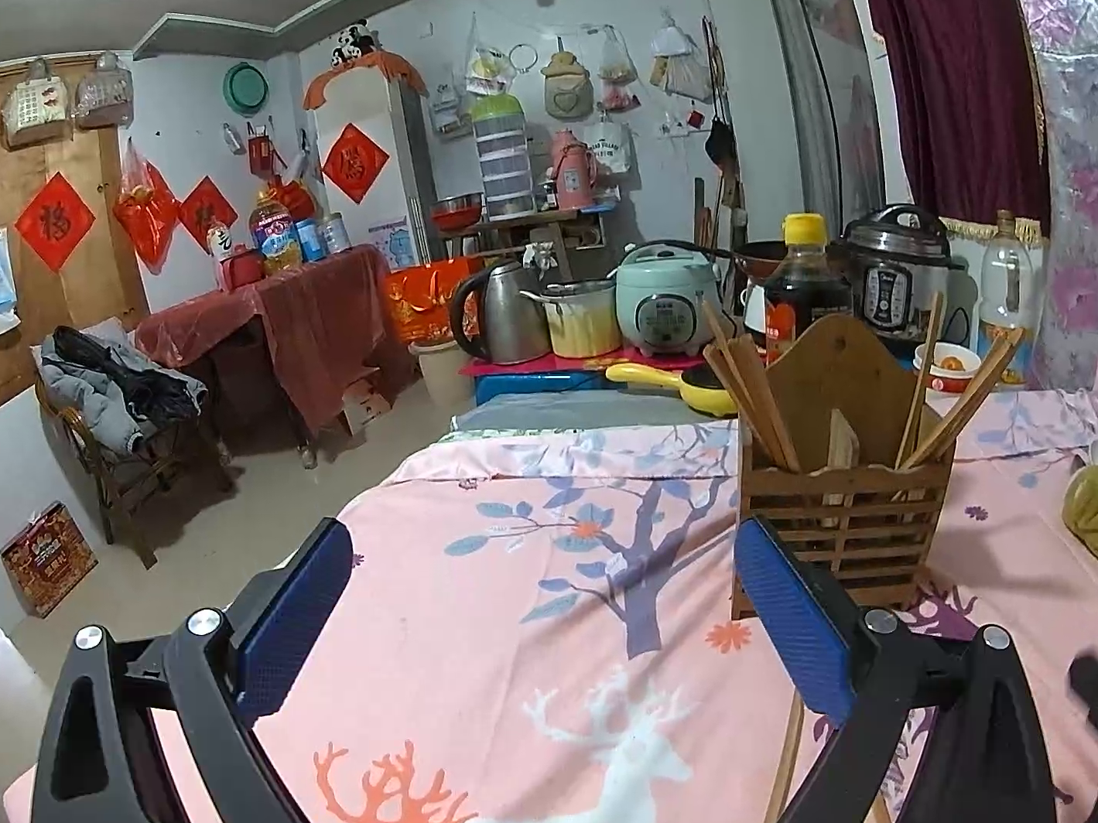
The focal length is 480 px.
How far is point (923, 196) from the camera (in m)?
0.75
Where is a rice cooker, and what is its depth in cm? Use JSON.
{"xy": [665, 281], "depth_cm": 86.1}
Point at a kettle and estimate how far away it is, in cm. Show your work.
Position in the image: (514, 334)
Edges: (488, 267), (506, 363)
Size in the image = sqrt((506 - 488)^2 + (363 - 267)^2) = 98 px
Actual size ≈ 21.7 cm
Depth = focal length * actual size / size in the image = 480 * 21.7 / 98 = 106.3 cm
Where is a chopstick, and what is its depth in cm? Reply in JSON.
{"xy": [939, 299], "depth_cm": 23.3}
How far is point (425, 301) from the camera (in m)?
1.99
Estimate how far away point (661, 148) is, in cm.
210.3
